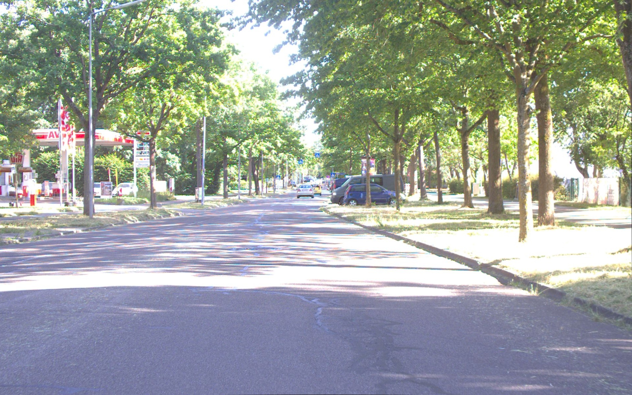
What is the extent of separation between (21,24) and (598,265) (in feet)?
104

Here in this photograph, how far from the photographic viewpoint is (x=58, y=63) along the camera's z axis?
45.6 metres

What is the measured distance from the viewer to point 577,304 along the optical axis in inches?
571

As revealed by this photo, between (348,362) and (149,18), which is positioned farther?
(149,18)

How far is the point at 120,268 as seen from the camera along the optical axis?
19330mm

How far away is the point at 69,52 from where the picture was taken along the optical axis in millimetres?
48962

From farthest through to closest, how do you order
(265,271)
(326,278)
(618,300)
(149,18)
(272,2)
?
(149,18) → (272,2) → (265,271) → (326,278) → (618,300)

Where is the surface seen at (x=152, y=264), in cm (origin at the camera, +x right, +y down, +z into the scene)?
(-287, 125, 2002)

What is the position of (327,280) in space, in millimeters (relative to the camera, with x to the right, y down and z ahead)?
(203, 1343, 17526)

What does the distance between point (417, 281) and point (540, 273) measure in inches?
76.4

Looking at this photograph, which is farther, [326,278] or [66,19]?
[66,19]

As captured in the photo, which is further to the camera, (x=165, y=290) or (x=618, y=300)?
(x=165, y=290)

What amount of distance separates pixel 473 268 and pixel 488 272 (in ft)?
2.46

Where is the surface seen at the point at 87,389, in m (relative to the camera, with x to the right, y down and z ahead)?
(-1.65, 1.42, 8.23)

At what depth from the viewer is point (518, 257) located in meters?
20.5

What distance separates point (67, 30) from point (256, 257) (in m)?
25.6

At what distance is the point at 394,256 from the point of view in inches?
931

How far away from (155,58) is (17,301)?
110 ft

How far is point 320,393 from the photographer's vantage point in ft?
26.8

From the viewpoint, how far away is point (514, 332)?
1175 cm

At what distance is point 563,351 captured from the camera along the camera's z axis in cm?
1048

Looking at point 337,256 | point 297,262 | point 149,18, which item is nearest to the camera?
point 297,262

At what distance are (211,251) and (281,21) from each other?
5.74 m
